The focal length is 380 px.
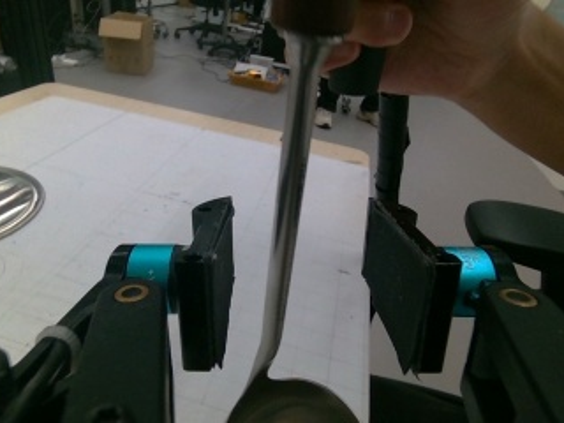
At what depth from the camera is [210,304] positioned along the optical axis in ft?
0.255

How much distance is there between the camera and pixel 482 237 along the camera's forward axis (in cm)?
37.2

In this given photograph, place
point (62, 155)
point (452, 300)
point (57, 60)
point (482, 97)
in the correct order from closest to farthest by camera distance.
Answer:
point (452, 300) < point (482, 97) < point (62, 155) < point (57, 60)

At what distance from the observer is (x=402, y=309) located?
86mm

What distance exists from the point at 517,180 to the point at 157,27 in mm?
3272

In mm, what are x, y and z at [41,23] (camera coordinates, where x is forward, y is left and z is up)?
(1244, 815, 636)

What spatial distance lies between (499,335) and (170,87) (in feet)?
9.009

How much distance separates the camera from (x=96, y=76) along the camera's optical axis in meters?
2.530

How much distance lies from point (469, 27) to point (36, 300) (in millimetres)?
312

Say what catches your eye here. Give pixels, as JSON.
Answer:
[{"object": "thin steel shaft", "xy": [289, 201]}]

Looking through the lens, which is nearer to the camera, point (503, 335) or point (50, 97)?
point (503, 335)

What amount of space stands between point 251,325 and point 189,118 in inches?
16.31

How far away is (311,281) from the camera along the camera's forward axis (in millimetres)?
329

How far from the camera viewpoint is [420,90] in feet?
0.680

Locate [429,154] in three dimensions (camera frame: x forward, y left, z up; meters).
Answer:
(2.108, -0.792, 0.310)

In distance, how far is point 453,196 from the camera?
1730 mm

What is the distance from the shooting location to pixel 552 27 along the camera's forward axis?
218 mm

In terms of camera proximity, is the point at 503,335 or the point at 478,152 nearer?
the point at 503,335
